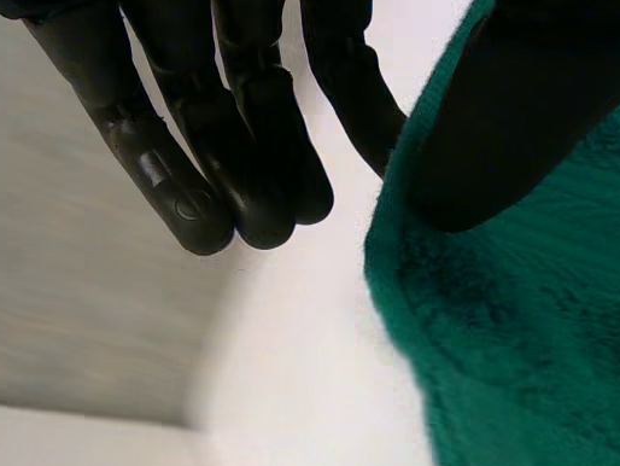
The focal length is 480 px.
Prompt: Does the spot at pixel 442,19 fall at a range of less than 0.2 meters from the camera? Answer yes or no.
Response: no

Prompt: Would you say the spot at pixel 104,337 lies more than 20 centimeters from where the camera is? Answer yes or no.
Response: yes

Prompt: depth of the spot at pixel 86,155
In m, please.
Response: 0.54 meters

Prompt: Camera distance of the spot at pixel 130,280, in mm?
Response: 582 millimeters

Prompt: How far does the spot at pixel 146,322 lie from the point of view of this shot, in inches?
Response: 24 inches

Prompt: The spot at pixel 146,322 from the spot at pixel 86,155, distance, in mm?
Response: 215 millimeters

